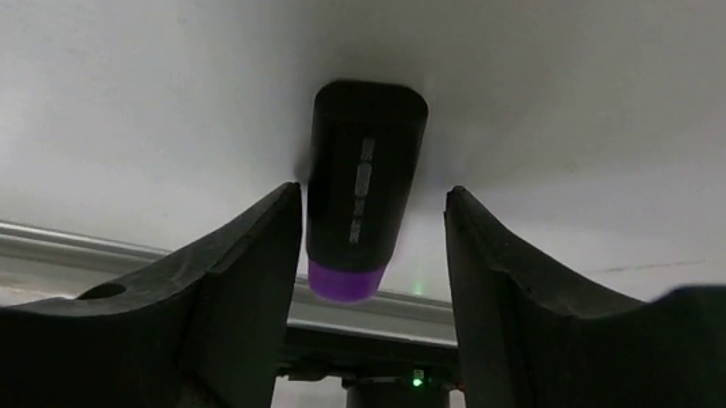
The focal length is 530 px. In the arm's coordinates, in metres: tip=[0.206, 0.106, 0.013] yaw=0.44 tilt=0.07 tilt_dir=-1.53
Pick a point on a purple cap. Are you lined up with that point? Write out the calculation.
Purple cap: pixel (344, 283)
Spot straight below the gripper: (371, 195)
Error right in the image ≈ -0.010 m
Error up in the image ≈ -0.032 m
Image right, in the arm's axes = (cos(yaw), sin(yaw)) = (cos(0.44), sin(0.44)) = (0.905, 0.426)
Image up, in the arm's axes = (-sin(yaw), cos(yaw)) = (-0.426, 0.905)
Move = error right × image right + error up × image up = -0.010 × (0.905, 0.426) + (-0.032) × (-0.426, 0.905) = (0.005, -0.033) m
Target = tip + move = (0.206, 0.106) + (0.005, -0.033) = (0.211, 0.073) m
Distance to move = √(0.005² + (-0.033)²) = 0.033 m
Lined up (within 0.02 m)? 0.033 ≥ 0.02, so no
